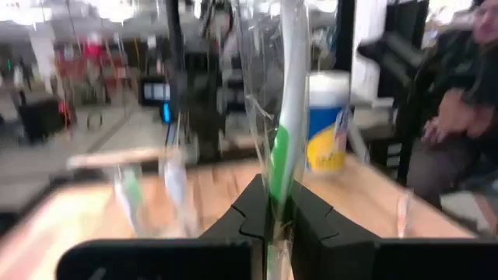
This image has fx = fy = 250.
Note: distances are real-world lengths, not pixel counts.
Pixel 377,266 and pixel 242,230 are 0.031m apart.
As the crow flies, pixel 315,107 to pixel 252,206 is 0.467m.
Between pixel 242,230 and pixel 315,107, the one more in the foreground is pixel 242,230.
